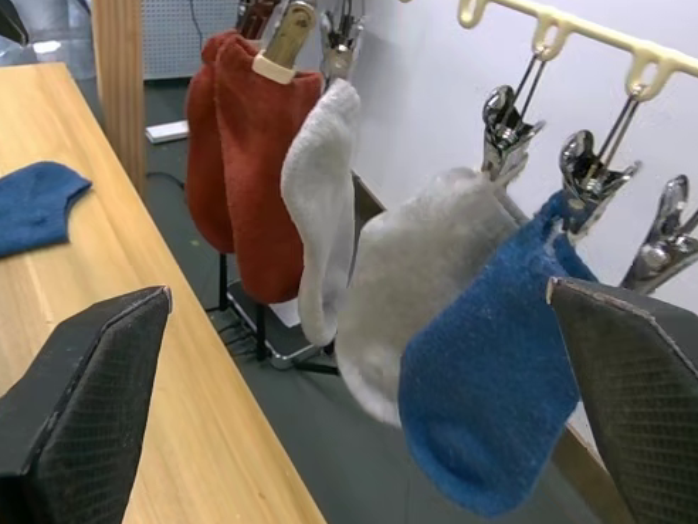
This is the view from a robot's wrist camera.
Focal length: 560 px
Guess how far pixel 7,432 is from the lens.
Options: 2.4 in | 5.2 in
2.4 in
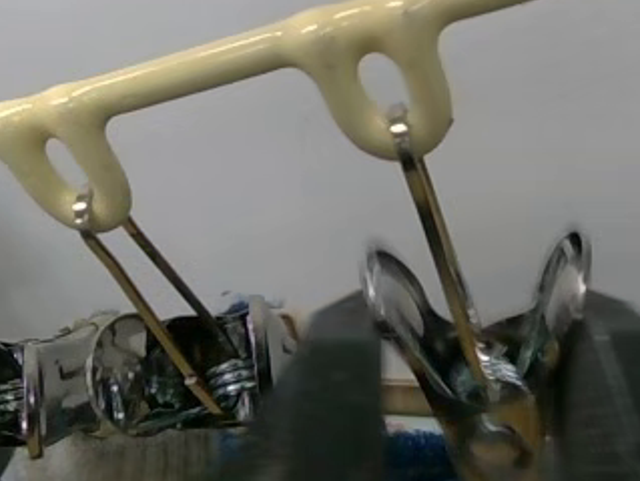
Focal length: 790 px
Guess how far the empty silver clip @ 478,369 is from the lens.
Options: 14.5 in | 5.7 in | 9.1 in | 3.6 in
3.6 in
